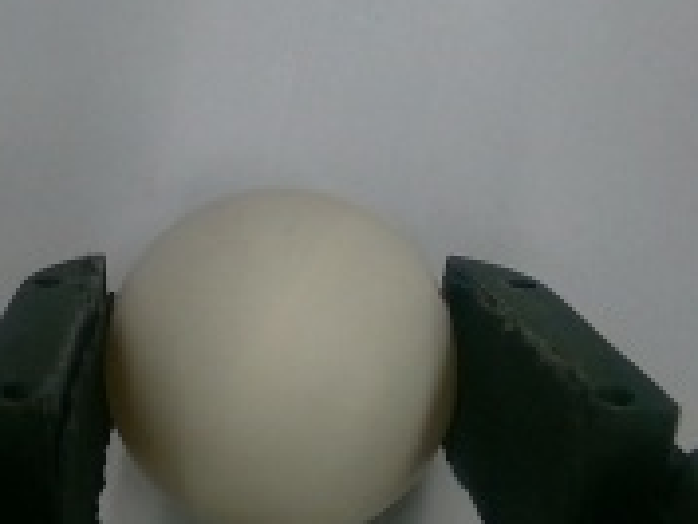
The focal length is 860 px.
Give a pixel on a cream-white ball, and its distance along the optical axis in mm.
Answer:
(281, 364), 73 mm

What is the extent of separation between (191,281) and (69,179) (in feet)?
0.18

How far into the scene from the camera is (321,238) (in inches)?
3.32

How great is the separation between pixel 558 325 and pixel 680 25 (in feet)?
0.23

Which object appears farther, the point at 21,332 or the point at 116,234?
the point at 116,234

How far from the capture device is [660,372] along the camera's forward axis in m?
0.13

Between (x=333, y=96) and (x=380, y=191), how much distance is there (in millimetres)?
16

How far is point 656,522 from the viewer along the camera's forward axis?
7.1 cm

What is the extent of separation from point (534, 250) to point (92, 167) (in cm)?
6.6

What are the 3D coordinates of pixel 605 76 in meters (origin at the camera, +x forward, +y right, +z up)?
(0.132, 0.036, 0.027)

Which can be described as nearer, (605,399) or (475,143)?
(605,399)

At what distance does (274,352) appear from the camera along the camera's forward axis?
2.89 inches

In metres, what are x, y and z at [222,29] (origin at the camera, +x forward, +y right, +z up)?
(0.130, -0.020, 0.036)

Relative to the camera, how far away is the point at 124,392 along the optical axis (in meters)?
0.09

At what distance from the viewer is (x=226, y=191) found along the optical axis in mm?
127

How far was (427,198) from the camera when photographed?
0.13 m

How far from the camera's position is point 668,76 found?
0.435 ft
